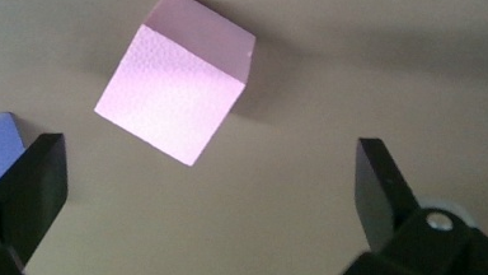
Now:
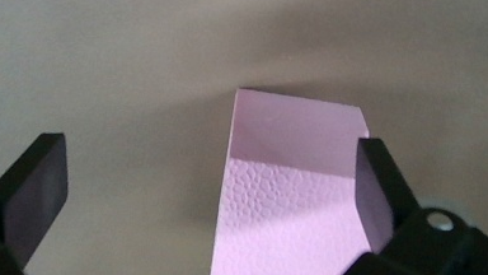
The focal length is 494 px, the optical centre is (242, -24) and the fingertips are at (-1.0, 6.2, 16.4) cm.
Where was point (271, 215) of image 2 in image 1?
[156, 75]
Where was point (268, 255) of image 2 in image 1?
[144, 102]
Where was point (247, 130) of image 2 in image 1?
[164, 13]
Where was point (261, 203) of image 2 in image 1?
[152, 64]
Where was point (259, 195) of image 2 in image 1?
[153, 58]
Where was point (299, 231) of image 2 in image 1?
[171, 95]
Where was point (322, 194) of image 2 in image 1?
[196, 73]
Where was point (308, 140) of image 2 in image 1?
[204, 37]
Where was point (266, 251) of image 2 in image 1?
[143, 99]
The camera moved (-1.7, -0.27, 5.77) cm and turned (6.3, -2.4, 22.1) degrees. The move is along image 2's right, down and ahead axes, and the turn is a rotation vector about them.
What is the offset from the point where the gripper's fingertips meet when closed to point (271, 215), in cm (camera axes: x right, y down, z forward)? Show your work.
In image 1: (156, 75)
Lens distortion: small
With the camera's turn undone = (156, 75) rotated by (-6.3, 2.4, -22.1) degrees = (229, 153)
Disparity in y = 153 - 215 = -62 px
Pixels from centre = 153 - (-24) = 177 px
Depth = (focal length · move down - pixels from centre · move ahead) / disparity = (494 · (-0.27) - 177 · 5.77) / (-62) = (-133.38 - 1021.29) / (-62) = -1154.67 / (-62) = 18.6 cm
Right of the camera = (x - centre x) · depth / focal length = (271 - 242) · 18.6 / 494 = 1.1 cm
Down from the camera = (y - centre y) · depth / focal length = (215 - (-24)) · 18.6 / 494 = 9.0 cm
From the fingertips = (right, down, depth) - fingertips = (1.1, 9.0, 18.6) - (-1.0, 6.2, 16.4) = (2.1, 2.8, 2.2) cm
If I closed now, would that point be between the fingertips? no
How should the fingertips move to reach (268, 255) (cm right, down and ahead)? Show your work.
In image 1: (144, 102)
Lens distortion: small
With the camera's turn undone = (144, 102) rotated by (-6.3, 2.4, -22.1) degrees = (228, 185)
Disparity in y = 185 - 255 = -70 px
Pixels from centre = 185 - (-24) = 209 px
Depth = (focal length · move down - pixels from centre · move ahead) / disparity = (494 · (-0.27) - 209 · 5.77) / (-70) = (-133.38 - 1205.93) / (-70) = -1339.31 / (-70) = 19.1 cm
Right of the camera = (x - centre x) · depth / focal length = (268 - 242) · 19.1 / 494 = 1.0 cm
Down from the camera = (y - centre y) · depth / focal length = (255 - (-24)) · 19.1 / 494 = 10.8 cm
From the fingertips = (right, down, depth) - fingertips = (1.0, 10.8, 19.1) - (-1.0, 6.2, 16.4) = (2.0, 4.6, 2.7) cm
If I closed now, would that point be between the fingertips? no
